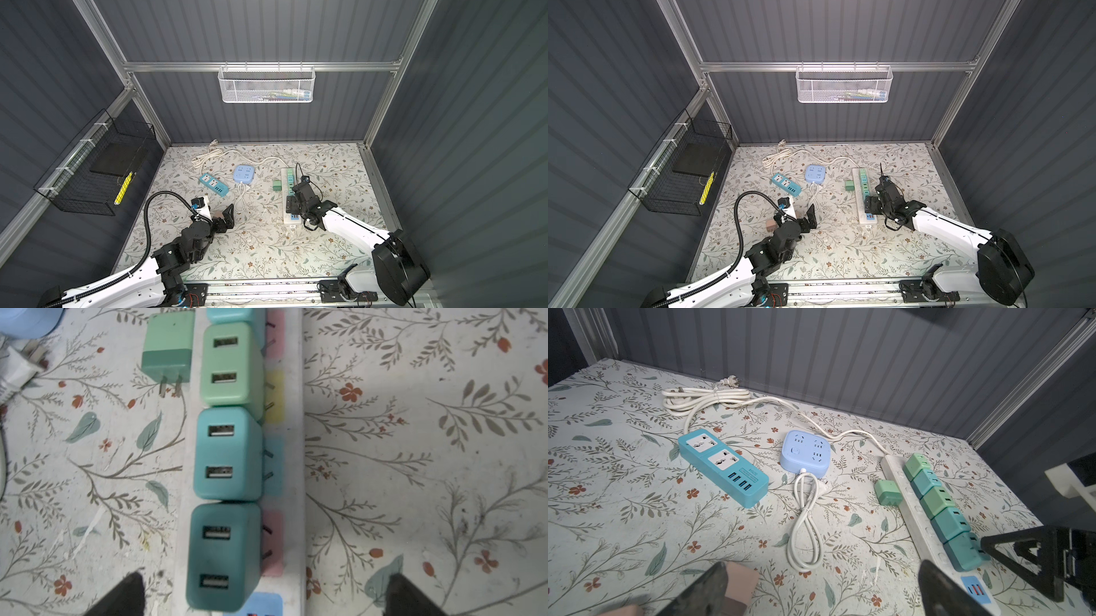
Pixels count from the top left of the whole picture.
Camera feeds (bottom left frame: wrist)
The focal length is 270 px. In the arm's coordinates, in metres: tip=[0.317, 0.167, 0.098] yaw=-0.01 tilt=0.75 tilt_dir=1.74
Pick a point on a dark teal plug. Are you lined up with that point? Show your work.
Dark teal plug: pixel (225, 553)
Going straight down, the gripper lands at: (278, 562)
Offset right in the image ~ -0.018 m
Offset up in the image ~ 0.010 m
Image right, in the arm's axes = (cos(yaw), sin(yaw)) = (cos(-0.01), sin(-0.01)) = (1.000, -0.010)
Image up, in the arm's axes = (-sin(yaw), cos(yaw)) = (0.010, 1.000)
Move = offset right * image right + offset up * image up = -0.018 * (1.000, -0.010) + 0.010 * (0.010, 1.000) = (-0.018, 0.010) m
Goal = tip + move = (0.317, 0.167) + (-0.018, 0.010) = (0.299, 0.177) m
Length of the move = sqrt((-0.018)**2 + 0.010**2) = 0.021 m
Lined up (within 0.02 m)? 0.021 >= 0.02, so no
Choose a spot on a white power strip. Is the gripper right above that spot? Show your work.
White power strip: pixel (294, 451)
Going straight down, the gripper lands at: (278, 562)
Offset right in the image ~ 0.010 m
Offset up in the image ~ 0.057 m
Image right, in the arm's axes = (cos(yaw), sin(yaw)) = (cos(-0.01), sin(-0.01)) = (1.000, -0.010)
Image up, in the arm's axes = (-sin(yaw), cos(yaw)) = (0.010, 1.000)
Move = offset right * image right + offset up * image up = 0.010 * (1.000, -0.010) + 0.057 * (0.010, 1.000) = (0.011, 0.057) m
Goal = tip + move = (0.317, 0.167) + (0.011, 0.057) = (0.328, 0.224) m
Length of the move = sqrt(0.011**2 + 0.057**2) = 0.058 m
Lined up (within 0.02 m)? 0.058 >= 0.02, so no
